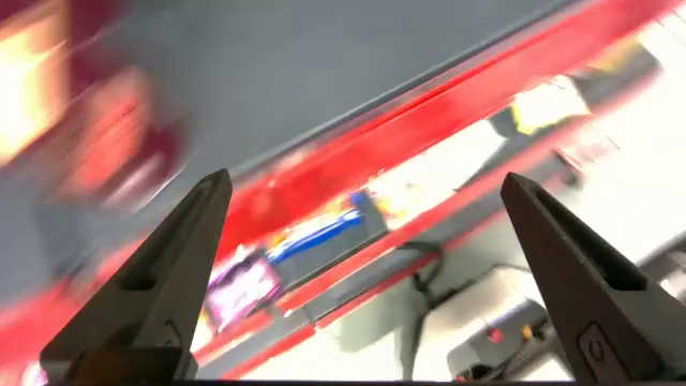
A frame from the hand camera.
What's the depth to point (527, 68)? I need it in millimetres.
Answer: Maybe 223 mm.
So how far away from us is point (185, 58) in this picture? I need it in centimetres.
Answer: 21.6 cm, roughly.
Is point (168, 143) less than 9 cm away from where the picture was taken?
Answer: Nope.
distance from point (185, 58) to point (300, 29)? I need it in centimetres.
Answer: 7.3 cm
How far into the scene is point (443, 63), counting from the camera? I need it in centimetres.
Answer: Approximately 20.5 cm.
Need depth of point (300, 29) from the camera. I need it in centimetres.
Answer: About 22.0 cm from the camera.
